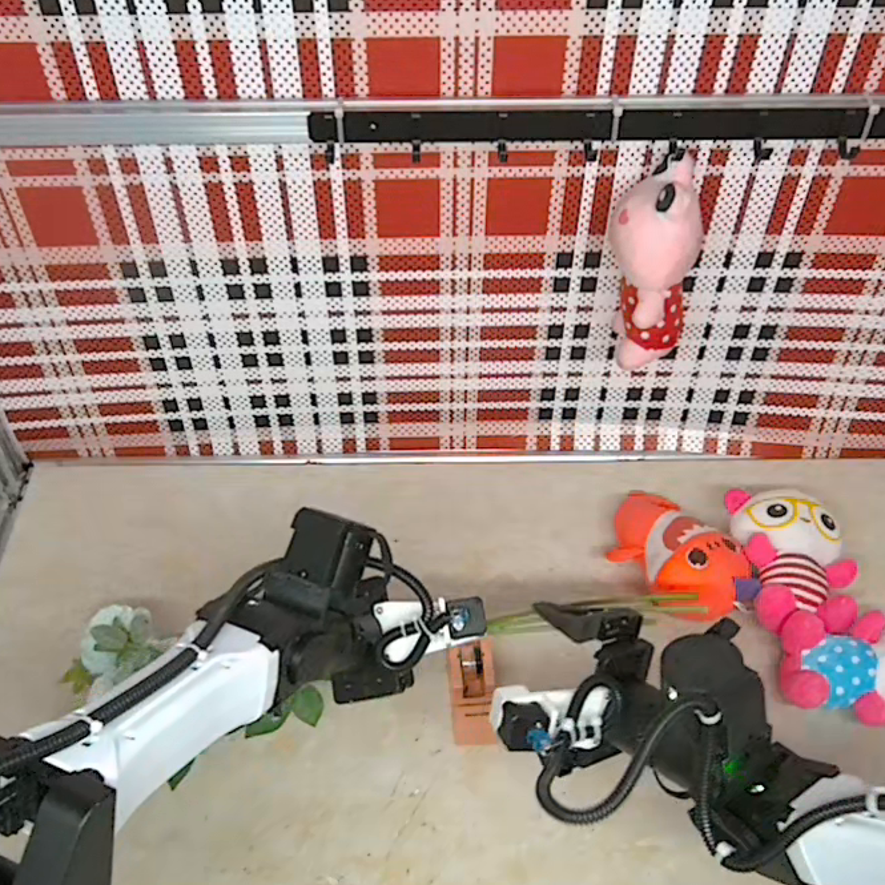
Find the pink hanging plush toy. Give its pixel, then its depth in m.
(655, 222), 0.915 m
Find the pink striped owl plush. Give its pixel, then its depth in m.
(793, 540), 1.063 m
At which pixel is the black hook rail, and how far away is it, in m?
(332, 127), 0.896 m
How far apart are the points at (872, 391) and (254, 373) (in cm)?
76.3
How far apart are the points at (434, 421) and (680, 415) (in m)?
0.318
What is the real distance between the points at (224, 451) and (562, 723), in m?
0.731
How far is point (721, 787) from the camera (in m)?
0.681
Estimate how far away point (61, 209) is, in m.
0.997
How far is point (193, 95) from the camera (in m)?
0.907
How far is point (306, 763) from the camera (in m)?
0.978
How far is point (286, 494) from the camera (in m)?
1.223
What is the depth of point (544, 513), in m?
1.191
